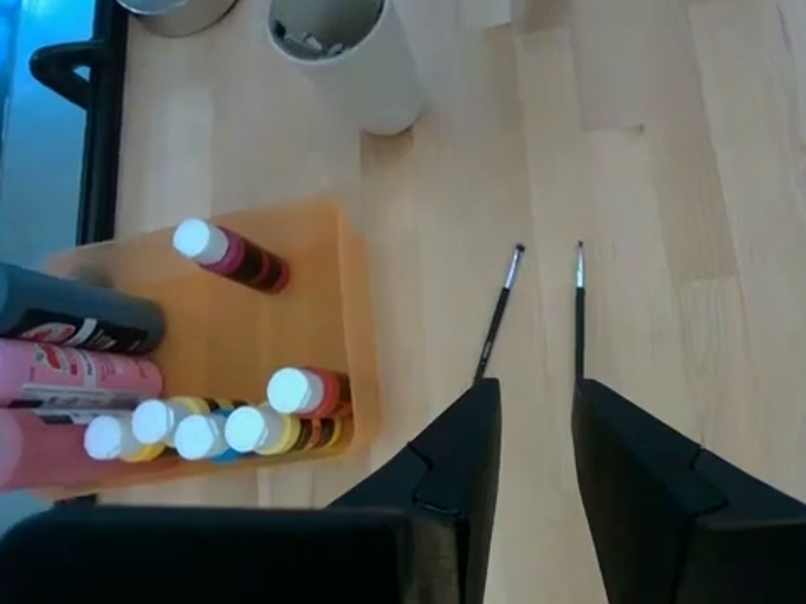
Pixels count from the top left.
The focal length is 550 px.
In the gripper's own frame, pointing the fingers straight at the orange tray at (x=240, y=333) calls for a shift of 8.4 inches left and 4.6 inches down.
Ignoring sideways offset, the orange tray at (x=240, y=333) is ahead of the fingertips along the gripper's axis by 12.5 inches.
